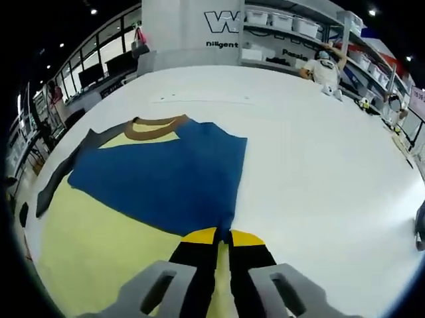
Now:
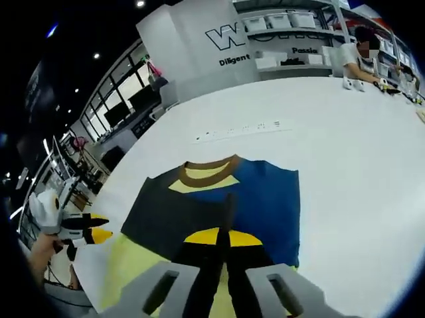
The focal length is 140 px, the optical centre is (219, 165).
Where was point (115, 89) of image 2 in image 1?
[97, 50]
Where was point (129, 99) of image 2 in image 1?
[106, 62]
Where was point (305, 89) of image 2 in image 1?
[282, 81]
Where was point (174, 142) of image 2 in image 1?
[134, 101]
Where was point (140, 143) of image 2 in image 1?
[102, 102]
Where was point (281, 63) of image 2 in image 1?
[267, 59]
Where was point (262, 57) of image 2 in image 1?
[250, 48]
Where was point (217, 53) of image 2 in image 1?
[207, 35]
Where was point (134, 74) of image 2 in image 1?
[120, 38]
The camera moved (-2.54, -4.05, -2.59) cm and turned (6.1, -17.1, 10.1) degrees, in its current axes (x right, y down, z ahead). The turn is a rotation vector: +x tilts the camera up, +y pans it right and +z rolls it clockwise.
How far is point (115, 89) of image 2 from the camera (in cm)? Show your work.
In image 1: (97, 50)
Lens distortion: too large to triangulate
Depth by eye ≈ 287.4 cm
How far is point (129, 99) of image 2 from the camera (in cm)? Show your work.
In image 1: (106, 62)
Lens distortion: too large to triangulate
Depth by eye ≈ 294.6 cm
